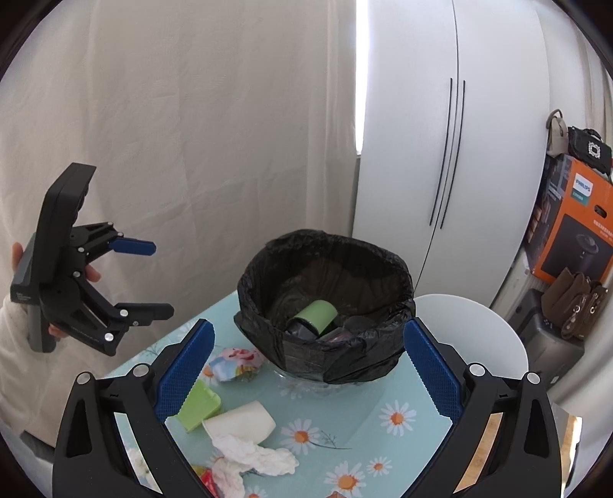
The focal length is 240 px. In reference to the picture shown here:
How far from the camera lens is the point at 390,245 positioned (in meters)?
1.368

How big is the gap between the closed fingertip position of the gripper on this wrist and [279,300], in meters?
0.314

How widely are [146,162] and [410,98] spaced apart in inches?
45.51

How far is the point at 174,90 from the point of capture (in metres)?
0.413

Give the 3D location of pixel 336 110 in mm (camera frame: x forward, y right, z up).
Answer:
(935, 140, 664)

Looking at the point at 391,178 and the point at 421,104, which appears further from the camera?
the point at 391,178

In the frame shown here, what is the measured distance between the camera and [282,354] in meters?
0.254

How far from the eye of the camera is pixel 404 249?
1.320m

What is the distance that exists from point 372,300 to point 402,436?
0.254 metres

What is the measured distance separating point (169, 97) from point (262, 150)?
1.194ft

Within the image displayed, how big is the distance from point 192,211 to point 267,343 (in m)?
0.502

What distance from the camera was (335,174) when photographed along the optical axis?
3.661 feet

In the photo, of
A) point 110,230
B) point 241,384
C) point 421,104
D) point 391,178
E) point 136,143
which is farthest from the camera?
point 391,178

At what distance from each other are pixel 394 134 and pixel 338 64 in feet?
1.512

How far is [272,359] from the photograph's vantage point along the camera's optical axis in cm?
27.4

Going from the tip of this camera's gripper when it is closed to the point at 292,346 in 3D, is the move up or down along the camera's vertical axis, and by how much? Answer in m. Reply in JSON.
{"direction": "down", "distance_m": 0.062}

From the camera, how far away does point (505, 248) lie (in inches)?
35.08

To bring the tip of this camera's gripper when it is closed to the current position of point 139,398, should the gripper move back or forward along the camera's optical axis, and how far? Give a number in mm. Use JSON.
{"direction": "back", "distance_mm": 81}

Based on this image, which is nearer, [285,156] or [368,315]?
[368,315]

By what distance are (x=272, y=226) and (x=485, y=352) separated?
80.7cm

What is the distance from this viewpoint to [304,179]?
942mm

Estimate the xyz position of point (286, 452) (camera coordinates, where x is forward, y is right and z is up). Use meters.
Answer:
(0.236, -0.026, -0.267)

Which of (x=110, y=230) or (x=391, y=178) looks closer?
(x=110, y=230)

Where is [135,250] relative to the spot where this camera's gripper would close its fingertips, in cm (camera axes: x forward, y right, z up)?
(9.4, -19.9, 4.2)

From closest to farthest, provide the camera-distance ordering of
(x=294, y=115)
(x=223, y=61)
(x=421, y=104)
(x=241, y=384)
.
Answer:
1. (x=241, y=384)
2. (x=223, y=61)
3. (x=294, y=115)
4. (x=421, y=104)

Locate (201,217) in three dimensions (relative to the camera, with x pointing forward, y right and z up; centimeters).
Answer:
(63.7, -30.4, 11.0)

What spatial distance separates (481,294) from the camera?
1069mm
